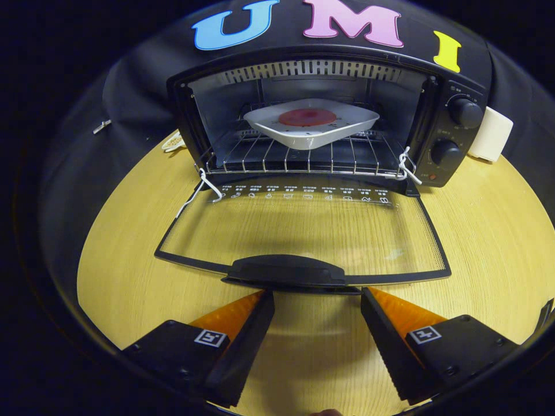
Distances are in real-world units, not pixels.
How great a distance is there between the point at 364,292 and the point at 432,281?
0.09 m

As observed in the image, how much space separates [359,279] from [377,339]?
2.19 inches

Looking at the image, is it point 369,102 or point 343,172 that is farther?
point 369,102

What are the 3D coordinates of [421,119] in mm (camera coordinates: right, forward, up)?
(128, 121, 101)

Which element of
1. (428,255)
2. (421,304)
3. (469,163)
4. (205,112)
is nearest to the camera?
(421,304)

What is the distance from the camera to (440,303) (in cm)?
10.8

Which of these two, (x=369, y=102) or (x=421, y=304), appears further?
(x=369, y=102)

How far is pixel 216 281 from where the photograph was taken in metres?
0.17

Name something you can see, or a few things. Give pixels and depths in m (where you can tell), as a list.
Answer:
- wire rack (290, 156)
- wooden table (492, 230)
- door handle (285, 270): 0.132 m
- white square plate (311, 122): 0.194 m

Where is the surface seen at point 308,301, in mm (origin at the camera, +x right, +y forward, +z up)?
(23, 145, -93)

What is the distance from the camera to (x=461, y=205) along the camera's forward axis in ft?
0.59

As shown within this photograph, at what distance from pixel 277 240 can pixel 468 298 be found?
0.23m

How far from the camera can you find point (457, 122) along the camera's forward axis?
0.10m

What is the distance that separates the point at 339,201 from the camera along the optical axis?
21.4 cm

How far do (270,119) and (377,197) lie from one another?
0.577 feet

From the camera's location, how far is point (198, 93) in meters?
0.15

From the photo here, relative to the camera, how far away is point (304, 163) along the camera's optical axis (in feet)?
0.67

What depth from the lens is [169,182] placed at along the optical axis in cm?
30.6
